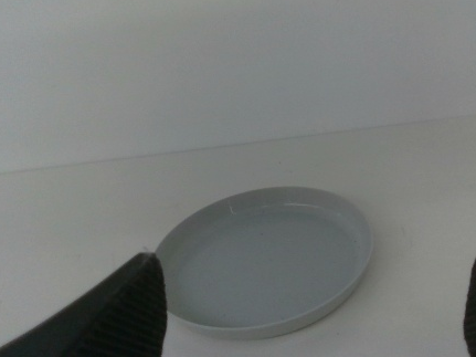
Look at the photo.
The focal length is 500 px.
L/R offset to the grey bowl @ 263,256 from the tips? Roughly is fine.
3 cm left
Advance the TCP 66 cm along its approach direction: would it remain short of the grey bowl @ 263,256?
No
